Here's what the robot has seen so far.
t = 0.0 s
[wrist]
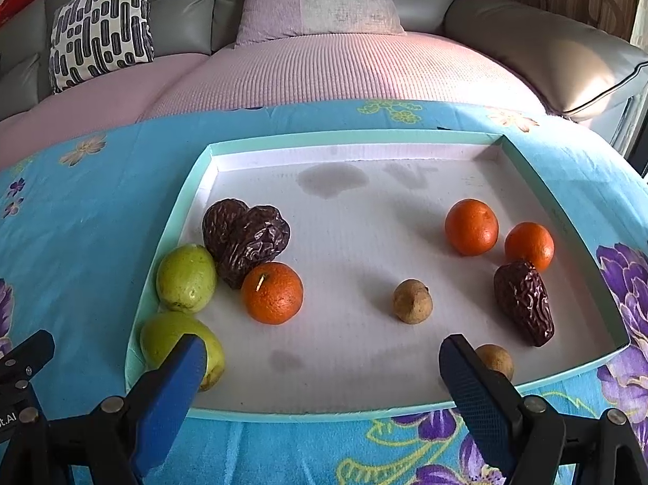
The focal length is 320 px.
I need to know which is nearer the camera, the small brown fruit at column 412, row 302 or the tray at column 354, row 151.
the small brown fruit

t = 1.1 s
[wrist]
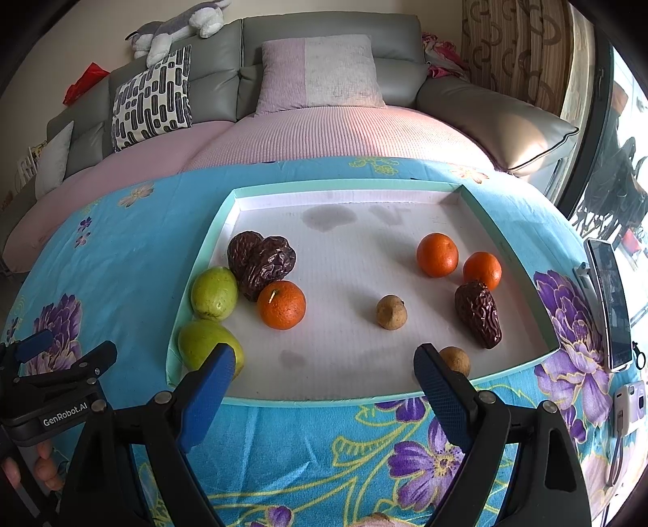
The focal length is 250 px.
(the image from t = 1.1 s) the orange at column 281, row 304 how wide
1.4 in

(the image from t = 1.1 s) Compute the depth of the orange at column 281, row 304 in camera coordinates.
6.5 in

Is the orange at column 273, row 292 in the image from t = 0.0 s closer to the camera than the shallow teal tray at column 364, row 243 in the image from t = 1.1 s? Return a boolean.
true

